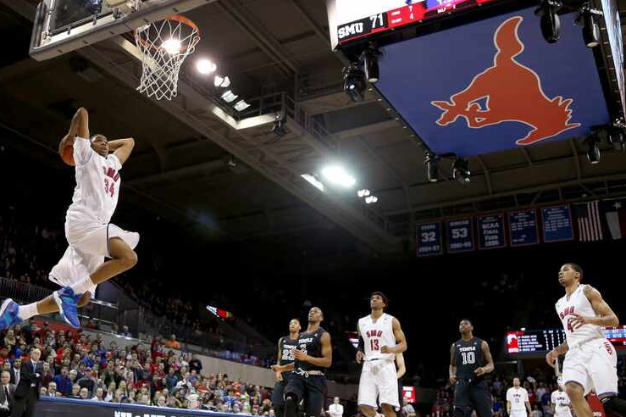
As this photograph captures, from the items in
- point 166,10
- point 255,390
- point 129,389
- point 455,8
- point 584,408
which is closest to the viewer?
point 584,408

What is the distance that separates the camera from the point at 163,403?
47.1 ft

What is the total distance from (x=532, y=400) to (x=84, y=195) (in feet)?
68.0

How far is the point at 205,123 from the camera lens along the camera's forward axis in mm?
17646

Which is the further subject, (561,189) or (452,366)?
(561,189)

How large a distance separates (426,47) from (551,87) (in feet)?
9.64

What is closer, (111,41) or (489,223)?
(111,41)

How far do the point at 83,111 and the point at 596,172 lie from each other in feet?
69.6

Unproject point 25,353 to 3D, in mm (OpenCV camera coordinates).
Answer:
(-6338, 3188, 13707)

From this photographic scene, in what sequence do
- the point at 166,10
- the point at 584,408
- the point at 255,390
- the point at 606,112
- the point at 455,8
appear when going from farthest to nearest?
the point at 255,390
the point at 606,112
the point at 455,8
the point at 166,10
the point at 584,408

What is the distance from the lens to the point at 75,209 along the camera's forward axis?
17.3 feet

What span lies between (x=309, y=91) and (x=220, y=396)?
8750 mm

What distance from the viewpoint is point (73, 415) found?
7939mm

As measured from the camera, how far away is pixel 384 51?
10605 millimetres

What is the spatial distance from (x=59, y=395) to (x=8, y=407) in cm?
176

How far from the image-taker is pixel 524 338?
25.3 metres

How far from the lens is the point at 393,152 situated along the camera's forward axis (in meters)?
22.2

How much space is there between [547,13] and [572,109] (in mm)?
3898

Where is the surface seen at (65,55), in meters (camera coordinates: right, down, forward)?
(-6.79, -4.19, 17.10)

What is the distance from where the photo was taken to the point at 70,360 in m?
14.5

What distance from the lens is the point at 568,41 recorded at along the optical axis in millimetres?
10464

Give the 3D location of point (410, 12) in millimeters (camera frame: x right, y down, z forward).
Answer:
(1474, -2968, 9436)

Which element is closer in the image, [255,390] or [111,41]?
[111,41]
